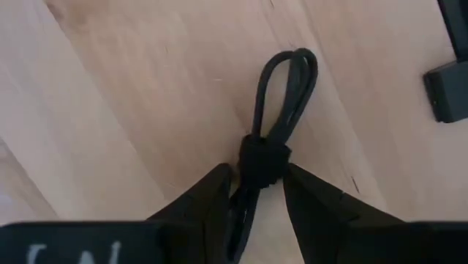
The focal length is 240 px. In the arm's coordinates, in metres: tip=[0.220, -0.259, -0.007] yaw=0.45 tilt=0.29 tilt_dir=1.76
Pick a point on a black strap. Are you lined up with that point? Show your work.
Black strap: pixel (265, 152)
Where the gripper would land: (257, 175)
Gap right in the image ≈ 0.002 m
Gap up in the image ≈ 0.011 m
Image right, in the arm's axes = (cos(yaw), sin(yaw)) = (cos(0.45), sin(0.45)) = (0.900, 0.435)
Image up, in the arm's axes = (-sin(yaw), cos(yaw)) = (-0.435, 0.900)
Move = gap right * image right + gap up * image up = 0.002 * (0.900, 0.435) + 0.011 * (-0.435, 0.900) = (-0.003, 0.011) m
Goal = tip + move = (0.220, -0.259) + (-0.003, 0.011) = (0.217, -0.248) m
Distance to move = sqrt((-0.003)^2 + 0.011^2) = 0.011 m
Lined up (within 0.02 m)? 0.011 < 0.02, so yes
